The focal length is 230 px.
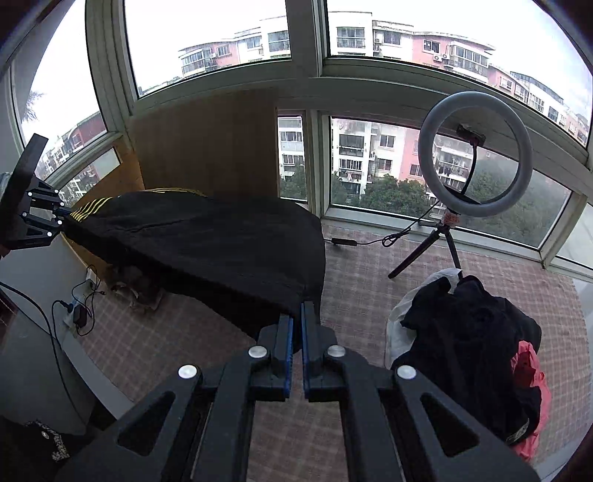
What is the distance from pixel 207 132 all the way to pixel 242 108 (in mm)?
126

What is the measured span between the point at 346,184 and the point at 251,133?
1.027 feet

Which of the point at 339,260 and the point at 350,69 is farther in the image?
the point at 339,260

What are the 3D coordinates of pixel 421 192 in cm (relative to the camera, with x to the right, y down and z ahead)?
(35.8, -15.9, 57.9)

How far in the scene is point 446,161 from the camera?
475 mm

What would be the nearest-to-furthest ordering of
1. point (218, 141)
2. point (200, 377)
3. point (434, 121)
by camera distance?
point (200, 377) → point (434, 121) → point (218, 141)

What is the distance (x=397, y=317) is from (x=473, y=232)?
44.3 cm

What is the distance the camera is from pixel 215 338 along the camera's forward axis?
0.472 m

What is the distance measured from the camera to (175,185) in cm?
65.6

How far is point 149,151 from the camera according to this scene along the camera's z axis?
60.2 centimetres

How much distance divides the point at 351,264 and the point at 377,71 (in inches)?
19.01

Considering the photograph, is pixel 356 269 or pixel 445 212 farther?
pixel 356 269

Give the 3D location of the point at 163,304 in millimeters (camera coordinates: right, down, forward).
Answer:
(-374, 159, 544)

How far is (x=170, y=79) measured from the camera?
50.5cm

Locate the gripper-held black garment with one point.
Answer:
[208, 237]

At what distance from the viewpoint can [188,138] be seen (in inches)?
21.16

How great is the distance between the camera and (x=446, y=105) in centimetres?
27.5

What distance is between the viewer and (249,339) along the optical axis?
467 mm
